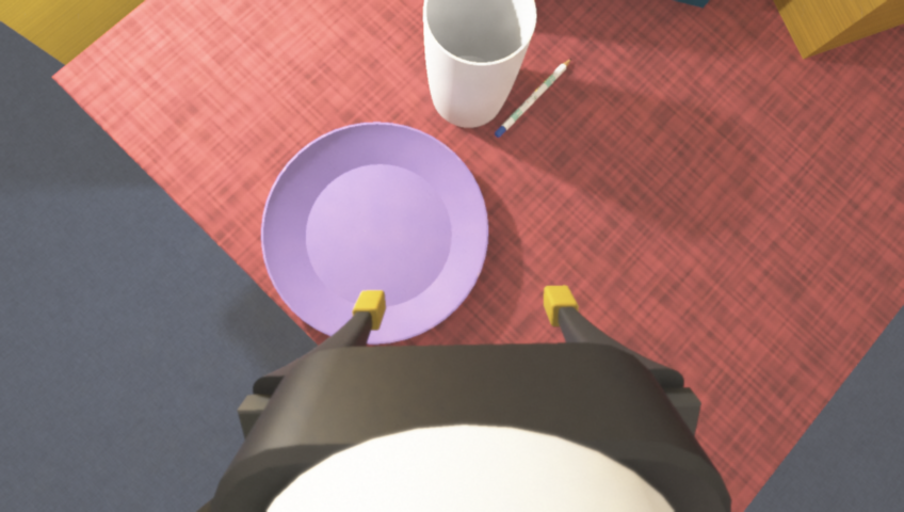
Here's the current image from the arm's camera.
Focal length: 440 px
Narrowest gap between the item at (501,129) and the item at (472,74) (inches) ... 0.5 in
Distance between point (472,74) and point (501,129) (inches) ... 4.3 in
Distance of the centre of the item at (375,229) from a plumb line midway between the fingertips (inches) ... 3.9 in
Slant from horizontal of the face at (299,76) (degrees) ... 0 degrees
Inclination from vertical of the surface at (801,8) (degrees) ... 0 degrees
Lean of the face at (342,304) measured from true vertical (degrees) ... 57 degrees
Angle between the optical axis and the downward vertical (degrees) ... 8 degrees
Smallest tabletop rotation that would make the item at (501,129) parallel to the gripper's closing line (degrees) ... 46 degrees
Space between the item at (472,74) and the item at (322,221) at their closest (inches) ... 1.2 in
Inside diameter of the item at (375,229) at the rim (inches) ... 8.1 in
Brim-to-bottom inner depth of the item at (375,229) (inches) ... 1.0 in
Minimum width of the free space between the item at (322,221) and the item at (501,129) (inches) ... 2.3 in
